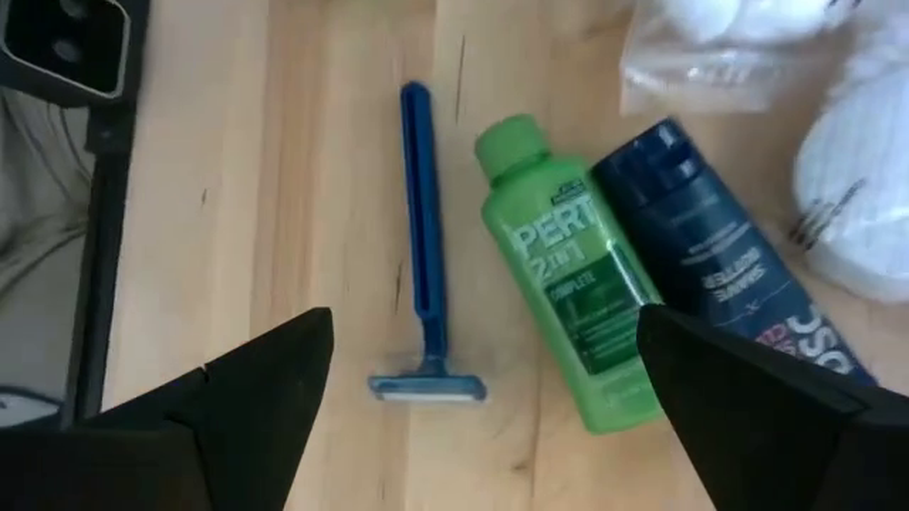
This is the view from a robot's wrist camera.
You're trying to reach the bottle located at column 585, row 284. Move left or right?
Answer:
To grasp the bottle located at column 585, row 284, the jaws have to slide right.
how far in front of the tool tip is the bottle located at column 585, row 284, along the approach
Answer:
Along where the gripper points, the separation between its tips and the bottle located at column 585, row 284 is 0.9 inches.
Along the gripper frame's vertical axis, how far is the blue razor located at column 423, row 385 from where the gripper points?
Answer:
The up/down move of the end effector in its own frame that lines it up with the blue razor located at column 423, row 385 is 1.4 inches down.
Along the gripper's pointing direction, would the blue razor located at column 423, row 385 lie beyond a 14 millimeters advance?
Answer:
yep
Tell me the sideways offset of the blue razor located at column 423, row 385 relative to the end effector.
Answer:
Laterally, the blue razor located at column 423, row 385 lies away from the gripper tips by 0.8 inches left.
